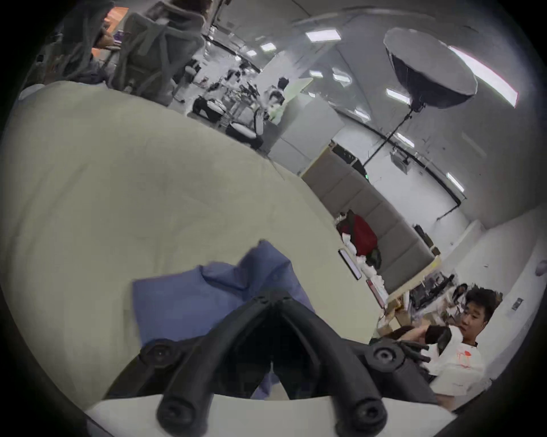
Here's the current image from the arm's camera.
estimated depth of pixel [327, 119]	110.0 in
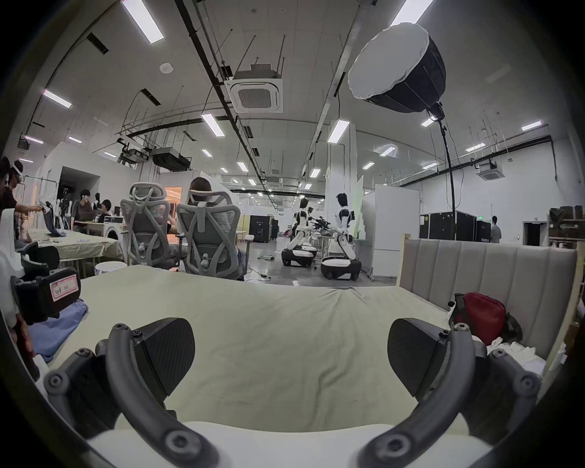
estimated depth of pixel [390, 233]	112.6 in
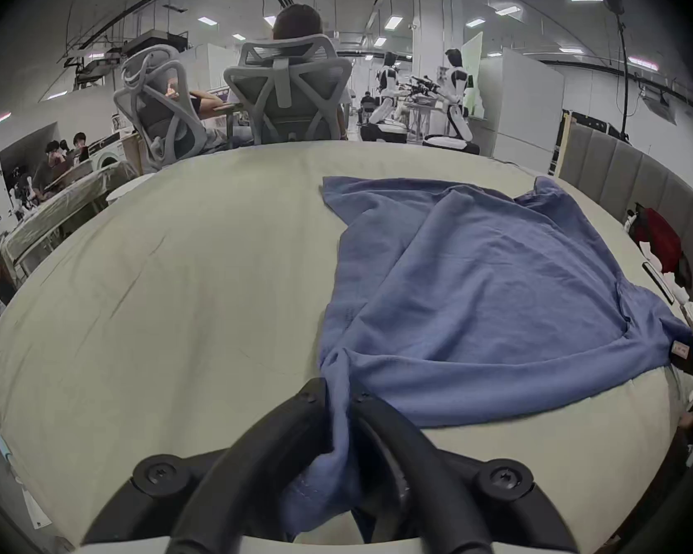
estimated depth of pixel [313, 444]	2.9 in
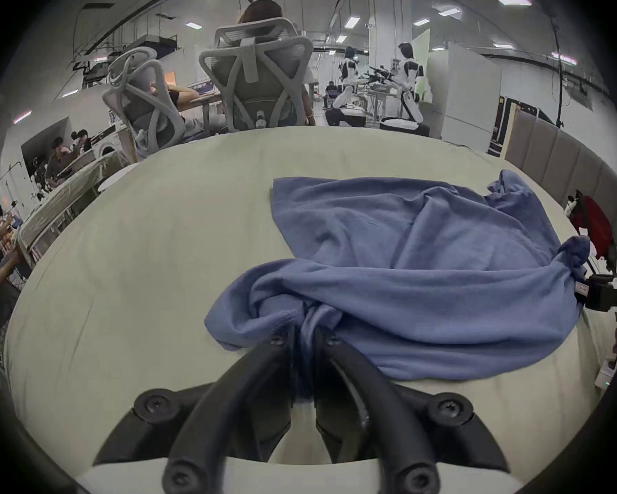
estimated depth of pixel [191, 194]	12.0 in
